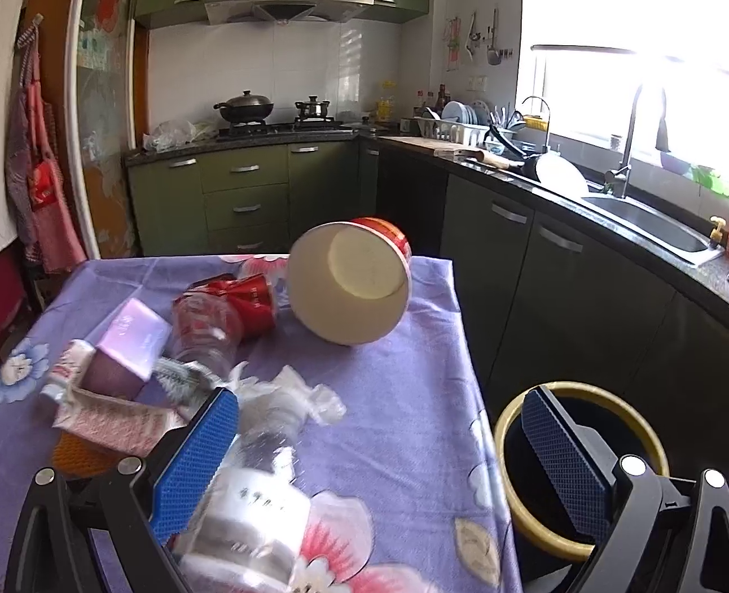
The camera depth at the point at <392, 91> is 7.0 feet.
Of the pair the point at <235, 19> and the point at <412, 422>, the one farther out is the point at <235, 19>.
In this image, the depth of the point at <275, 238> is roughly 6.2 feet.
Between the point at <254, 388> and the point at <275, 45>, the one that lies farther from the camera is the point at <275, 45>.
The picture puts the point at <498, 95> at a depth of 4.6 feet.
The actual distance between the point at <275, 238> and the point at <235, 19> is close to 4.8 feet.
